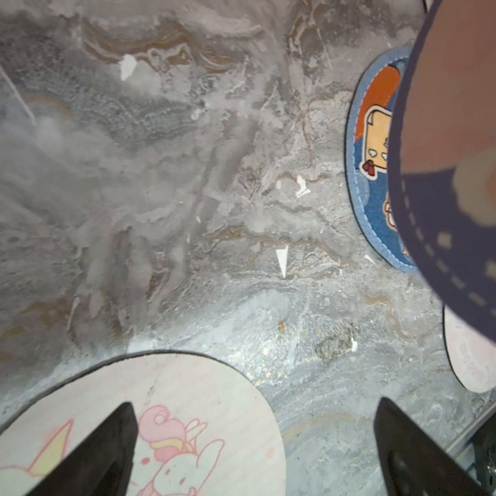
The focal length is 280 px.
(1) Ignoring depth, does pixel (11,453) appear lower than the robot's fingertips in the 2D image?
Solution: Yes.
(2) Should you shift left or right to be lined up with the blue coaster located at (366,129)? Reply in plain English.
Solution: The blue coaster located at (366,129) is positioned to the gripper's right.
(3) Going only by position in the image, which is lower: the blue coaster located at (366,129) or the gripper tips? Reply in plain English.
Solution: In the image, the gripper tips appear lower than the blue coaster located at (366,129).
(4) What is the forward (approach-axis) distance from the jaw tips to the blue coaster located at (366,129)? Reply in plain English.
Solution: To be level with the blue coaster located at (366,129), the gripper must still advance 16.5 centimetres.
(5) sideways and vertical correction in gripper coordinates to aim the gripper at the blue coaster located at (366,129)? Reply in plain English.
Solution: The in-plane displacement from the gripper axis to the blue coaster located at (366,129) amounts to 8.3 centimetres right and 7.0 centimetres up.
